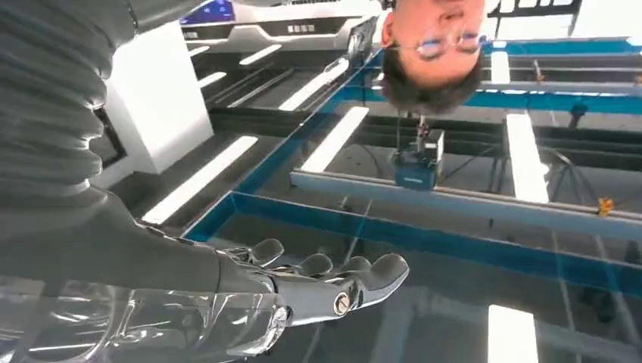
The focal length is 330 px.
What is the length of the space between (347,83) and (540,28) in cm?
326.6

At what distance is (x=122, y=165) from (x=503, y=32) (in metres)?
5.620

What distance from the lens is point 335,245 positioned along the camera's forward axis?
2371 mm

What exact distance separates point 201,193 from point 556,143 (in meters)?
3.126

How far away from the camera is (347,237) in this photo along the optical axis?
238.3cm

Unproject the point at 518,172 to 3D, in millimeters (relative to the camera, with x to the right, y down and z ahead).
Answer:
(1481, -93, 2439)

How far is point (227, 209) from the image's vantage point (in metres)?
2.461

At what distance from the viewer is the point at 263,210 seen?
2.519 meters

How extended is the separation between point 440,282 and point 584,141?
6.744 ft

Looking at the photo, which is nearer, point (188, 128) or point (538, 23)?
point (188, 128)

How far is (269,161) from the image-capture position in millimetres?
2756

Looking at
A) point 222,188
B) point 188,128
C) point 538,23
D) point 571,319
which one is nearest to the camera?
point 571,319

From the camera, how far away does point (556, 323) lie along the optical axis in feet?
5.862

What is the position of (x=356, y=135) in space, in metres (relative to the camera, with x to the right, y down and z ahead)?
(0.347, -0.491, 3.304)

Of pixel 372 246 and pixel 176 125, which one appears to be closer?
pixel 372 246

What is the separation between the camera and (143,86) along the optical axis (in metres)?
2.993

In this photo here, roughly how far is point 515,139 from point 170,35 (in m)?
3.363

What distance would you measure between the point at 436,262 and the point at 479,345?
0.564 meters

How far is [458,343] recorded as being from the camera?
1.757 meters

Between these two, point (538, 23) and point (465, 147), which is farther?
point (538, 23)

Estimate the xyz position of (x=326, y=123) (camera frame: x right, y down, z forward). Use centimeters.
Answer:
(5.4, -66.1, 356.1)

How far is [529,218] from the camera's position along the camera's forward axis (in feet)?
6.937

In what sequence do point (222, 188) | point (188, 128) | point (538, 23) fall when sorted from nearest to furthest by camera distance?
1. point (222, 188)
2. point (188, 128)
3. point (538, 23)
